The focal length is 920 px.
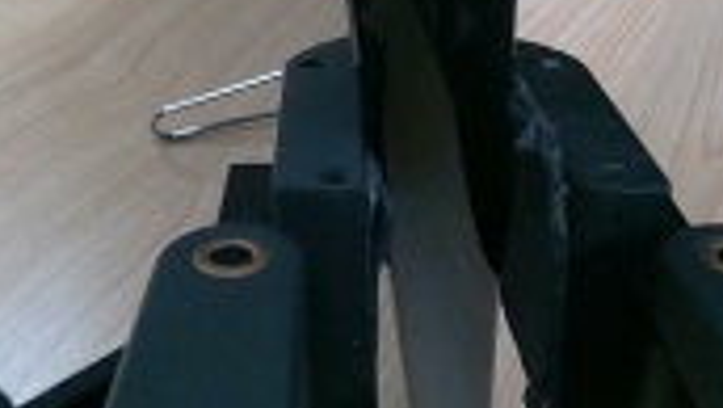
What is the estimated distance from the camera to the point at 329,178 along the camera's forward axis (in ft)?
0.273

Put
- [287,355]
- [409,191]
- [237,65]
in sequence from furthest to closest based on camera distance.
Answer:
[237,65] → [409,191] → [287,355]

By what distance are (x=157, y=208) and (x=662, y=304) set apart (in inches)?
8.75

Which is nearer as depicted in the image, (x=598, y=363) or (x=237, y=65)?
(x=598, y=363)

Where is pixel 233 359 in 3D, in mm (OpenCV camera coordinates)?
(-9, 11, 65)

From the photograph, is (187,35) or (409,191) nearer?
(409,191)

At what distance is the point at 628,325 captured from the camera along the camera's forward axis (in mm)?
83

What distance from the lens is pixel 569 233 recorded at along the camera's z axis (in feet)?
0.263

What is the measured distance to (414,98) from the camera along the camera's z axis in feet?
0.278

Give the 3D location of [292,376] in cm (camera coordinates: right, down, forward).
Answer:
(-0.5, 1.2, 6.4)

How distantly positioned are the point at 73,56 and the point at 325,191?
0.246m

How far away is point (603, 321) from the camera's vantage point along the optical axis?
3.26 inches

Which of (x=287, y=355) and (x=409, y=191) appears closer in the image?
(x=287, y=355)

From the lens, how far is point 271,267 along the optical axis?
0.245 ft

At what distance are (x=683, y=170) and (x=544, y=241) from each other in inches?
10.67

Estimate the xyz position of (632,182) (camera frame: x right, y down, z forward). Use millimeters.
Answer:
(23, -2, 79)

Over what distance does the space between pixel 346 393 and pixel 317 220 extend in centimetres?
1.6

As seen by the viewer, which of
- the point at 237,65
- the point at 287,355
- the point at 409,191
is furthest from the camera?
the point at 237,65

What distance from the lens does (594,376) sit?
0.085 meters

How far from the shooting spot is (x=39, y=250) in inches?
10.37

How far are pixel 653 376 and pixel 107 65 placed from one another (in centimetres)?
25.8

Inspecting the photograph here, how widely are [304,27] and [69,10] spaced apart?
0.085m

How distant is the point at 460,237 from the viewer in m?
0.095
